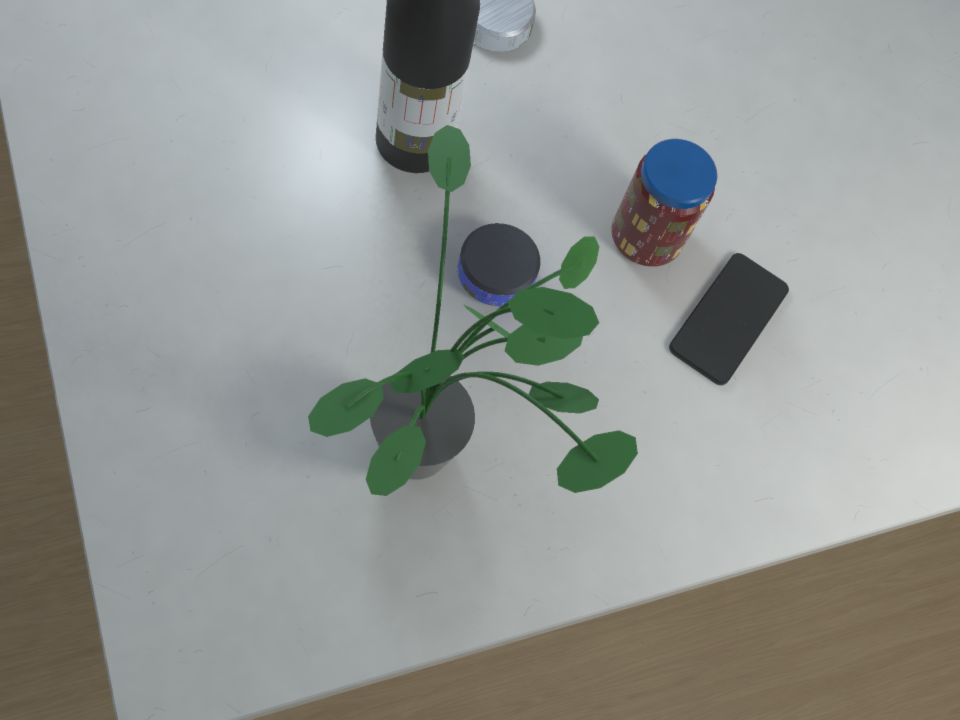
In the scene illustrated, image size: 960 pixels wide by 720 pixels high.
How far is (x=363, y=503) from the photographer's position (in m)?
1.160

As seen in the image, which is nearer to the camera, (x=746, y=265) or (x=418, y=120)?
(x=418, y=120)

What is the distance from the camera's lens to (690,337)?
49.92 inches

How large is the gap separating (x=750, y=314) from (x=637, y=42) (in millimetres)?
372

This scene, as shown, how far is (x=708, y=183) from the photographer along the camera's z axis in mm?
1193

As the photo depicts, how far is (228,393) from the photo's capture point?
1187mm

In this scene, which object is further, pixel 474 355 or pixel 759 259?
pixel 759 259

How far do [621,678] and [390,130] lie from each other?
2.964 feet

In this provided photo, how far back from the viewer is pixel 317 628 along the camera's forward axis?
1.108 metres

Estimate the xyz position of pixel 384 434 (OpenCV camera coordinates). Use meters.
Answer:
(-0.088, 0.068, 1.097)

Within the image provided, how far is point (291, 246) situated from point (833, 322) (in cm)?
59.3

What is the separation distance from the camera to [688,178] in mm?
1192

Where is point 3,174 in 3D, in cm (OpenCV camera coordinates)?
(-77.1, -30.0, 193.0)

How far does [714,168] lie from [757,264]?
159 millimetres

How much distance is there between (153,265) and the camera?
1.231 m

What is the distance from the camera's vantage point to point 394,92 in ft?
3.929
